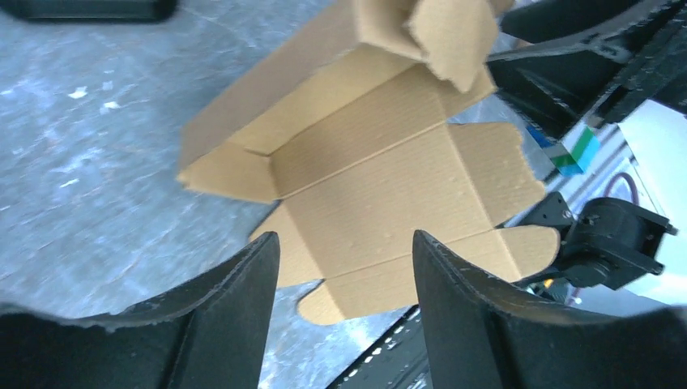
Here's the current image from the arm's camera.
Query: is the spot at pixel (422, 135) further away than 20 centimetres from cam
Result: Yes
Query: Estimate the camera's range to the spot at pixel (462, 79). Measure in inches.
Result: 8.8 inches
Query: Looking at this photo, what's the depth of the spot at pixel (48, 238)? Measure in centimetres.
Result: 27.6 centimetres
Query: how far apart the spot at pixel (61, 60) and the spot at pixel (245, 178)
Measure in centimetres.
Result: 18.3 centimetres
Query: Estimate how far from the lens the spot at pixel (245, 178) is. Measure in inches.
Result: 11.9 inches
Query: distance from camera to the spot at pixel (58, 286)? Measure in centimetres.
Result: 27.5 centimetres
